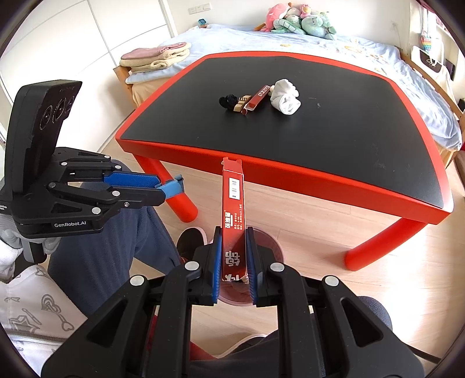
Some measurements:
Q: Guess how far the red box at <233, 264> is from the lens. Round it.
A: It's 0.10 m away.
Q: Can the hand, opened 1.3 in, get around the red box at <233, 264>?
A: Yes
